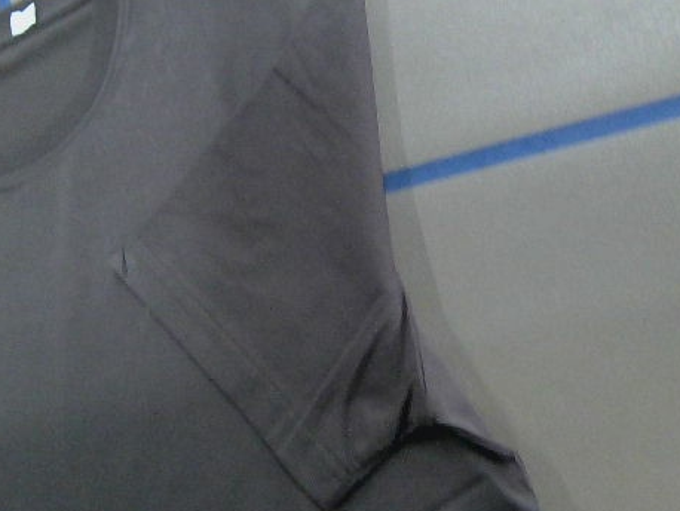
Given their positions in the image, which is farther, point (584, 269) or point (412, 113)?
point (412, 113)

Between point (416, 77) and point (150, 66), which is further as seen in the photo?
point (150, 66)

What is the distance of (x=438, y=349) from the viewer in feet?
1.04

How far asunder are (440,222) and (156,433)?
0.594 ft

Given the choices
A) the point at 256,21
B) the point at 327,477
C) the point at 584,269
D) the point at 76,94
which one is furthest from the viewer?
the point at 76,94

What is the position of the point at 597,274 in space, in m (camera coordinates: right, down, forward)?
(0.114, 0.008, 0.299)

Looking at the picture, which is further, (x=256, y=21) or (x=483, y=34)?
(x=256, y=21)

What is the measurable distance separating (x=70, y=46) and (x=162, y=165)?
0.10 m

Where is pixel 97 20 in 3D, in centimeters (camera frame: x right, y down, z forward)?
(-13.6, -13.2, 39.7)

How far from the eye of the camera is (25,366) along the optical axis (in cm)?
38.5

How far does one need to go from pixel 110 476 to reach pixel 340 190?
0.629 feet

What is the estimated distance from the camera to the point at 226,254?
0.35 meters

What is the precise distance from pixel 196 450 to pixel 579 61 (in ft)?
0.86

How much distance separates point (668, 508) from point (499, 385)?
8.6 cm

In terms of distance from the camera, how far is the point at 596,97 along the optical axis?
308mm

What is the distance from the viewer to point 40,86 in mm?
404

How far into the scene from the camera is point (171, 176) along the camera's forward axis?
1.210 ft

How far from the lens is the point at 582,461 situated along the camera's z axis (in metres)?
0.29

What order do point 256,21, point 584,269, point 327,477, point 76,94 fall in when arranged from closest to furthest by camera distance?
point 584,269 < point 327,477 < point 256,21 < point 76,94

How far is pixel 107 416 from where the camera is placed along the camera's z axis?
365 millimetres

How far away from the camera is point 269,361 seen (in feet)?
1.11

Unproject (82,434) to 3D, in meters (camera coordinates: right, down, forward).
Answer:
(-0.137, 0.096, 0.369)

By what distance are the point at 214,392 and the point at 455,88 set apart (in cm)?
19.1
